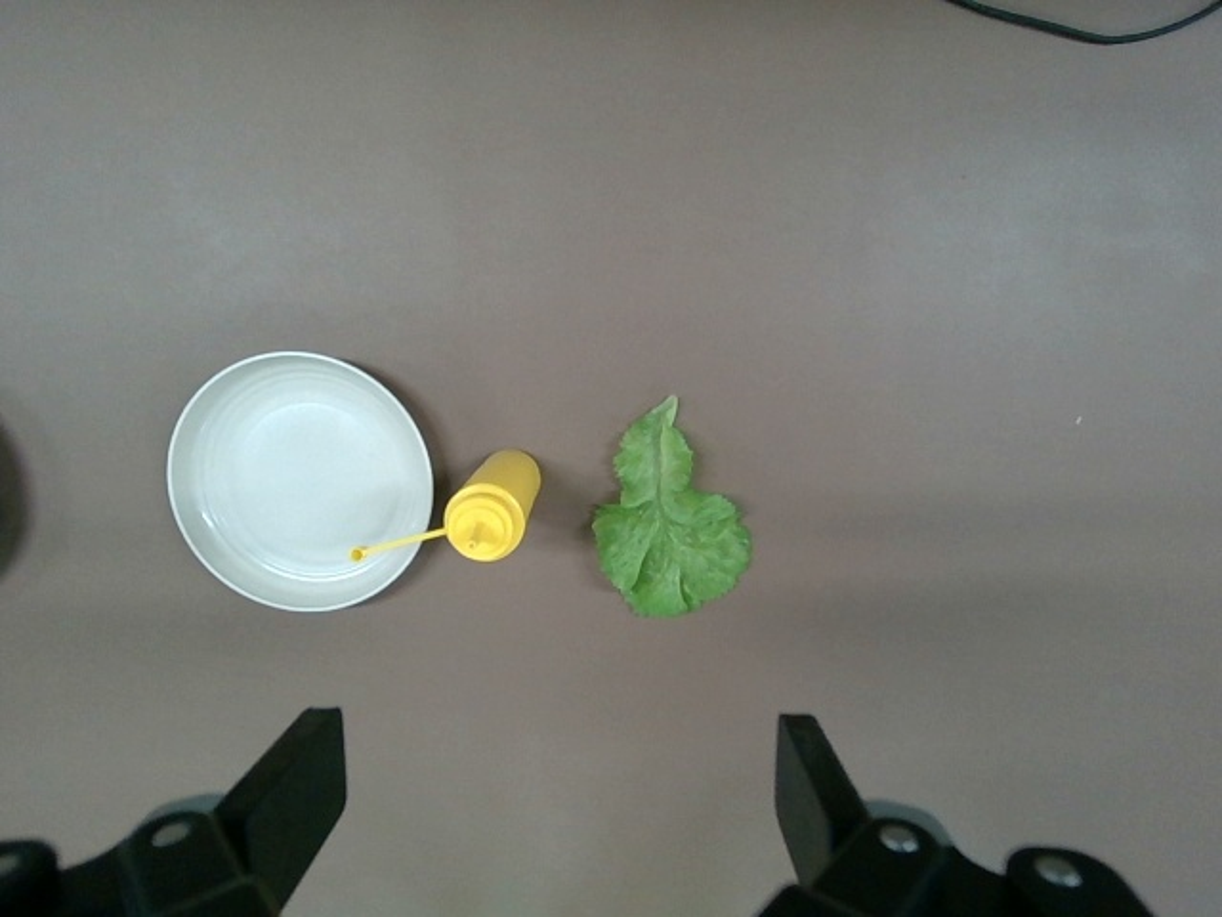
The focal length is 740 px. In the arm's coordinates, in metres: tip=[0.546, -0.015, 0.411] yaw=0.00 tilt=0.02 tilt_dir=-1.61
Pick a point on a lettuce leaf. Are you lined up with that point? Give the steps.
Lettuce leaf: at (673, 543)
Where the gripper would land: (597, 467)
Gap right in the image ≈ 0.057 m
Gap up in the image ≈ -0.057 m
Image right, in the arm's axes = (cos(yaw), sin(yaw)) = (cos(0.00), sin(0.00)) = (1.000, 0.000)
Image up, in the arm's axes = (-sin(yaw), cos(yaw)) = (0.000, 1.000)
Move = gap right × image right + gap up × image up = 0.057 × (1.000, 0.000) + (-0.057) × (0.000, 1.000) = (0.057, -0.057) m
Target = tip + move = (0.546, -0.015) + (0.057, -0.057) = (0.603, -0.072) m
Length of the move = √(0.057² + (-0.057)²) = 0.081 m
Lined up (within 0.02 m)? 0.081 ≥ 0.02, so no
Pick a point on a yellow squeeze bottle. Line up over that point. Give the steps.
Yellow squeeze bottle: at (489, 511)
Where the gripper would land: (597, 467)
Gap right in the image ≈ -0.060 m
Gap up in the image ≈ -0.004 m
Image right, in the arm's axes = (cos(yaw), sin(yaw)) = (cos(0.00), sin(0.00)) = (1.000, 0.000)
Image up, in the arm's axes = (-sin(yaw), cos(yaw)) = (0.000, 1.000)
Move = gap right × image right + gap up × image up = -0.060 × (1.000, 0.000) + (-0.004) × (0.000, 1.000) = (-0.060, -0.004) m
Target = tip + move = (0.546, -0.015) + (-0.060, -0.004) = (0.486, -0.019) m
Length of the move = √((-0.060)² + (-0.004)²) = 0.060 m
Lined up to begin with (within 0.02 m)? 0.060 ≥ 0.02, so no
